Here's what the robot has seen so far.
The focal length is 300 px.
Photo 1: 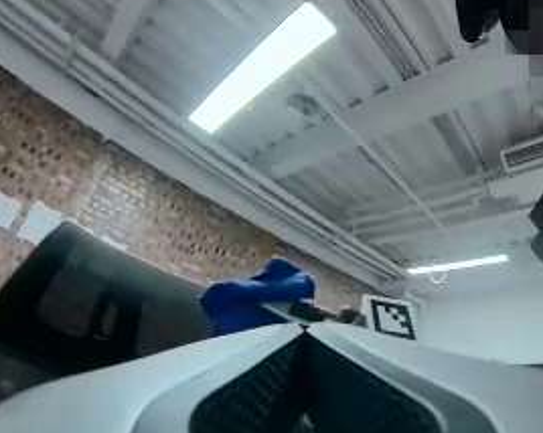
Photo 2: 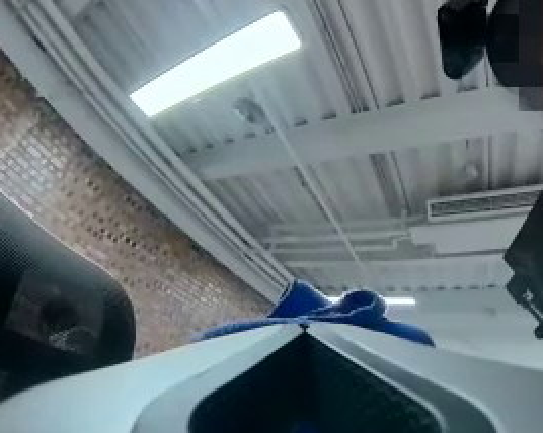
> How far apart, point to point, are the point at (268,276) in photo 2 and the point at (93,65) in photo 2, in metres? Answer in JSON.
{"value_m": 3.01}
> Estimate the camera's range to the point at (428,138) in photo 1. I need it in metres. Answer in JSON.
{"value_m": 2.24}
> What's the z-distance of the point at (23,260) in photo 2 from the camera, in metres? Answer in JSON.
{"value_m": 0.32}
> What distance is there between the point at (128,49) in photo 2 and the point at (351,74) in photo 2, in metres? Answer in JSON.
{"value_m": 1.74}
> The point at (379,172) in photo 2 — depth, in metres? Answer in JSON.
{"value_m": 2.41}
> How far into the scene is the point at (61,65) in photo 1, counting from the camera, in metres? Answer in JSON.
{"value_m": 1.93}
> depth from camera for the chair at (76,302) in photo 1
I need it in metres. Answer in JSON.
{"value_m": 0.33}
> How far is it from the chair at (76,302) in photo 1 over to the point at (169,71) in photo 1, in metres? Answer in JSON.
{"value_m": 2.44}
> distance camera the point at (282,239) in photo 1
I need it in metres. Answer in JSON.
{"value_m": 3.36}
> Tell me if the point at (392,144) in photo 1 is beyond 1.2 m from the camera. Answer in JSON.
{"value": true}
